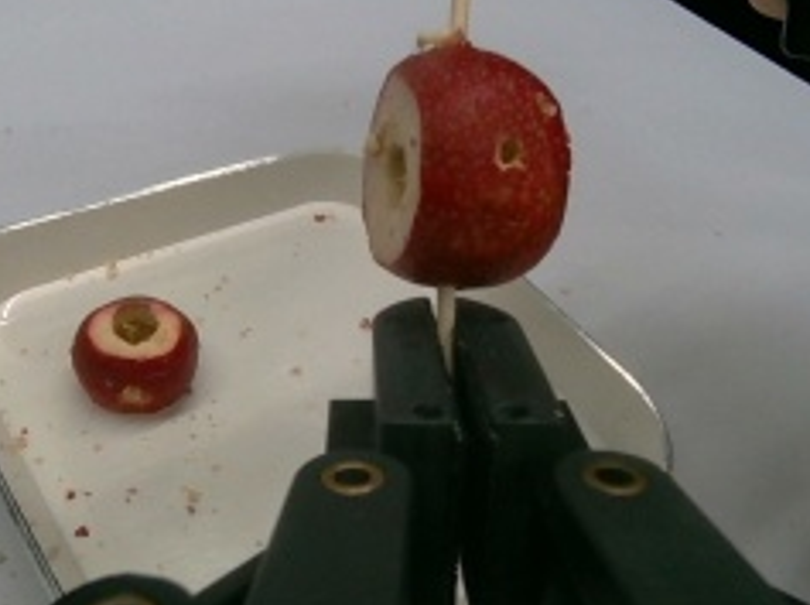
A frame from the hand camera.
viewer distance to the white tray: 16.7 centimetres
the red cored fruit seen at column 138, row 343 camera distance: 17.6 centimetres
width of the red cored fruit seen at column 138, row 343 in scene: 2.8 centimetres
